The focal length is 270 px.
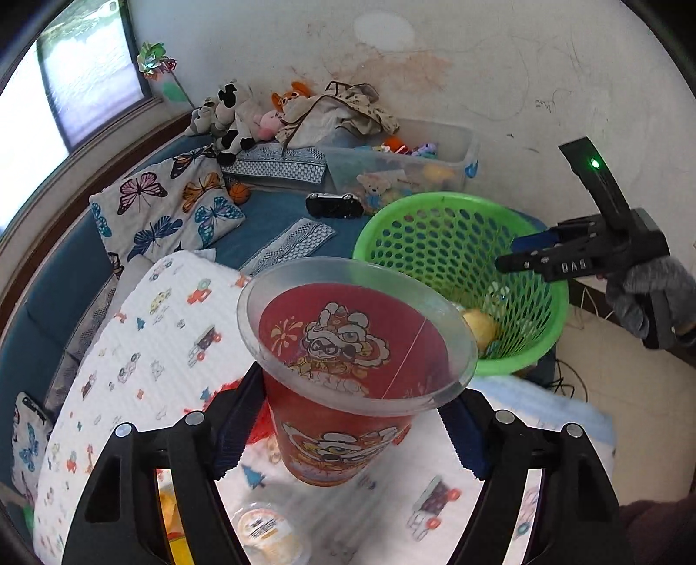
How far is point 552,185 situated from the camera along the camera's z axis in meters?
0.64

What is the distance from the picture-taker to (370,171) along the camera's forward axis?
2.230 ft

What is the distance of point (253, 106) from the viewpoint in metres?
0.87

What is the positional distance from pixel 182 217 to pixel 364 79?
818 mm

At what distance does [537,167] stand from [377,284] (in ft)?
2.89

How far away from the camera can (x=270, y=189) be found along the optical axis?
1041mm

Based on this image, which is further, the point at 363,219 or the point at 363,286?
the point at 363,219

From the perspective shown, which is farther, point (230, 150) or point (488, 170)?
point (230, 150)

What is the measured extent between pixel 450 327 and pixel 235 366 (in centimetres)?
22.3

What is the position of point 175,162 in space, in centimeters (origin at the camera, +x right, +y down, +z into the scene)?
(-69.2, -53.5, 81.4)

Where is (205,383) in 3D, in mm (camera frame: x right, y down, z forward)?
(-150, 92, 244)

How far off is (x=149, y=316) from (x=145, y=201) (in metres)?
0.73

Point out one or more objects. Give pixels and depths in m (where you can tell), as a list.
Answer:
- red pizza-print plastic cup (348,374): 0.138 m
- basket (536,280): 0.298 m
- clear toy bin (418,161)
- yellow wrapper (170,513)
- white patterned quilt (144,330): 0.298 m
- round lidded tub (266,533)

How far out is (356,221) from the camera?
2.665 ft

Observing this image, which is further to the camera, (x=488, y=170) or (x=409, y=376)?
(x=488, y=170)

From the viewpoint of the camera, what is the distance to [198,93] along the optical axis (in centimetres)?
92.2

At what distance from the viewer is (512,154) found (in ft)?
2.14

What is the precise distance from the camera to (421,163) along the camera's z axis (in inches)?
21.96
